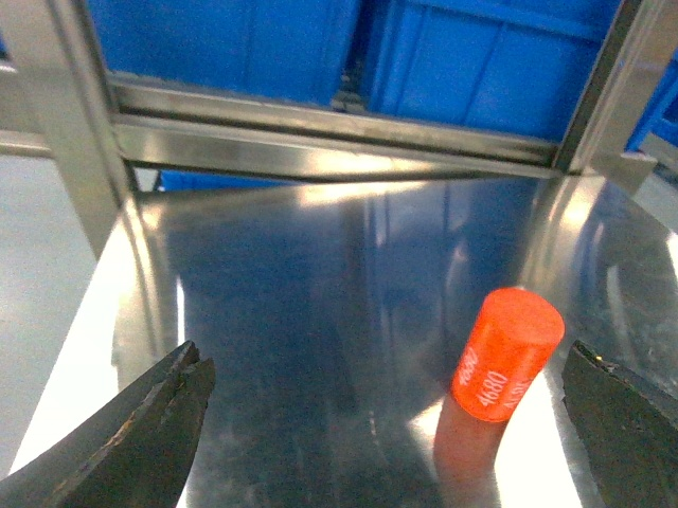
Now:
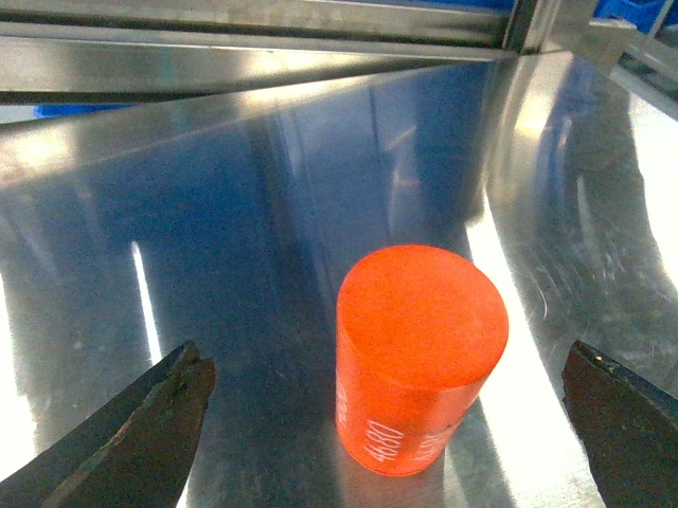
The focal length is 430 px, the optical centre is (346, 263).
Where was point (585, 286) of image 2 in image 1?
[602, 337]
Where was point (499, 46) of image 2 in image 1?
[549, 166]
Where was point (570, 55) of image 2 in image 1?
[604, 179]
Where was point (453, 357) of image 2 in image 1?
[532, 335]
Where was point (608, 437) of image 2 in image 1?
on the gripper
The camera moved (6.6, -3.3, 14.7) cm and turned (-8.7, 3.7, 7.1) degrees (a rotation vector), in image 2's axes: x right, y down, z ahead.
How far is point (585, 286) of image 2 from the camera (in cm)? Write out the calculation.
In image 1: (602, 337)
Lens distortion: small
Without the rotation = (602, 337) rotated by (8.7, -3.7, -7.1) degrees = (567, 241)
Disparity in y = 241 - 286 = -45 px
Pixels from centre = 241 - 263 = -22 px
Depth = (focal length × move down - pixels from centre × move ahead) / disparity = (430 × (-3.3) - (-22) × 14.7) / (-45) = (-1419 - (-323.4)) / (-45) = -1095.6 / (-45) = 24.3 cm
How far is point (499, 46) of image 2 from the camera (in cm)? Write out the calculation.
In image 1: (549, 166)
Lens distortion: small
Without the rotation = (549, 166) rotated by (8.7, -3.7, -7.1) degrees = (508, 75)
Disparity in y = 75 - 46 = 29 px
Pixels from centre = 75 - 263 = -188 px
Depth = (focal length × move down - pixels from centre × move ahead) / disparity = (430 × (-3.3) - (-188) × 14.7) / 29 = (-1419 - (-2763.6)) / 29 = 1344.6 / 29 = 46.4 cm
